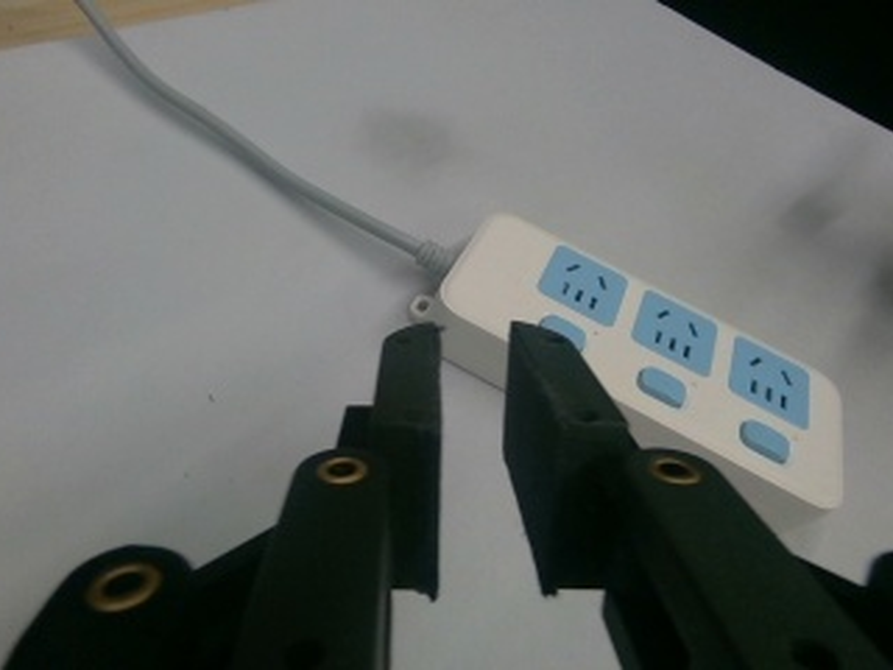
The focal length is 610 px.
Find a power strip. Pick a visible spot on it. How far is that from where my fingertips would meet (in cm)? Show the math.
Where the fingertips would meet: at (470, 375), depth ≈ 11.4 cm
Power strip: at (721, 397), depth ≈ 23.2 cm
Forward = object depth - fingertip depth = 23.2 - 11.4 = 11.8 cm
Right of the fingertips ≈ 10.7 cm
Down from the fingertips ≈ 1.6 cm
Distance = √(forward² + right² + down²) = √(11.8² + 10.7² + 1.6²) = 16.0 cm
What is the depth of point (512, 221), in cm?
27.0
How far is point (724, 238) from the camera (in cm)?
35.1
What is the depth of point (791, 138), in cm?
44.9
